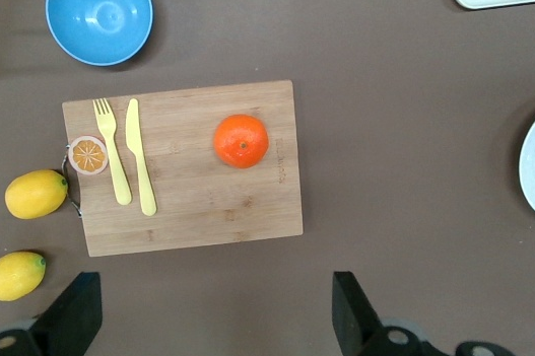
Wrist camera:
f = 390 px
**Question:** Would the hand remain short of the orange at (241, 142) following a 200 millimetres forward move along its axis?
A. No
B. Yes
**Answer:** B

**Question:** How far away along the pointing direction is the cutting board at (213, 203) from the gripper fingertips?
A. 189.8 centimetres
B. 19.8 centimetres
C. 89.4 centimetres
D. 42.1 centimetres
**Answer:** D

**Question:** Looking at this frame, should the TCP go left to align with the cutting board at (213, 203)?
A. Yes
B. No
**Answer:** A

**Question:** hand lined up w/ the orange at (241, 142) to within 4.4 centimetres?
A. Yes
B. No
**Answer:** A

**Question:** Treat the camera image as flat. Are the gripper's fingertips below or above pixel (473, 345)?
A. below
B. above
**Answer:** B

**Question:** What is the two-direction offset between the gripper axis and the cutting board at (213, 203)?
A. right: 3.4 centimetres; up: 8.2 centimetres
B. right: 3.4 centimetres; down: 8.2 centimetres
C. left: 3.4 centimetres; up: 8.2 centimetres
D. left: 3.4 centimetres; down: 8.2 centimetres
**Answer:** D

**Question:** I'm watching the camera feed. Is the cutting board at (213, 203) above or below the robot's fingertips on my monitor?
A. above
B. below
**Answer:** A

